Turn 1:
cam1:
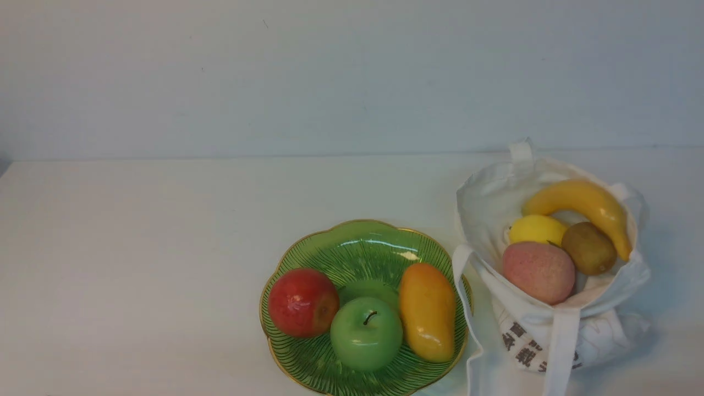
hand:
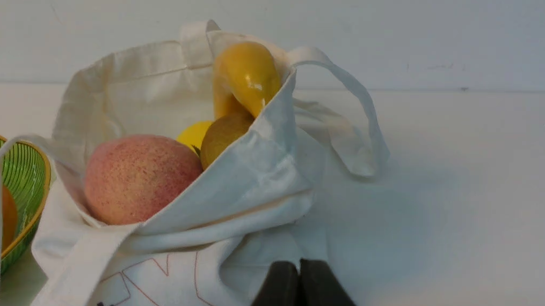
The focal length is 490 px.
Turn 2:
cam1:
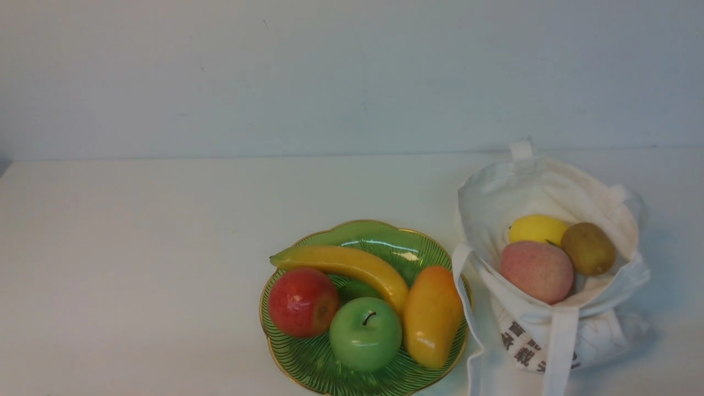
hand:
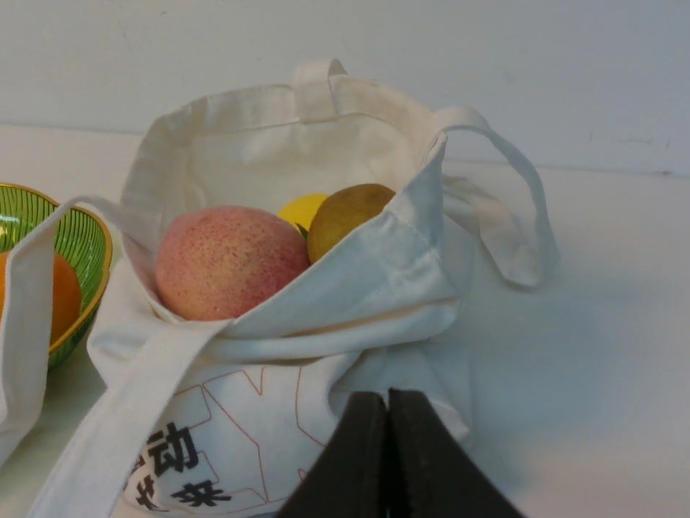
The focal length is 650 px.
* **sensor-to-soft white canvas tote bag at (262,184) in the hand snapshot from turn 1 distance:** 259 millimeters
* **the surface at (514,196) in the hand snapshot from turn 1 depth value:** 396 millimeters
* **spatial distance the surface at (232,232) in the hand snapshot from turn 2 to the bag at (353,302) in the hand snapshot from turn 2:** 73 millimeters
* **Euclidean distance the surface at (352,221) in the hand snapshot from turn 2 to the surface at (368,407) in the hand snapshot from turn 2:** 196 millimeters
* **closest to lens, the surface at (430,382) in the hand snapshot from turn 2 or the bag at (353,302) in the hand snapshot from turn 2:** the bag at (353,302) in the hand snapshot from turn 2
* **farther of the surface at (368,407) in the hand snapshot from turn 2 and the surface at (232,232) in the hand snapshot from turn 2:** the surface at (232,232) in the hand snapshot from turn 2
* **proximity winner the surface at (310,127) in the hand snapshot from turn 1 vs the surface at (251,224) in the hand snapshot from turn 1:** the surface at (251,224) in the hand snapshot from turn 1
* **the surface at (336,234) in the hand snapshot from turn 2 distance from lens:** 296 millimeters
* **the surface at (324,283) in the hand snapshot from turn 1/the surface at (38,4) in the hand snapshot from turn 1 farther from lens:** the surface at (38,4) in the hand snapshot from turn 1
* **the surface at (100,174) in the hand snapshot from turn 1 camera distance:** 298 millimeters
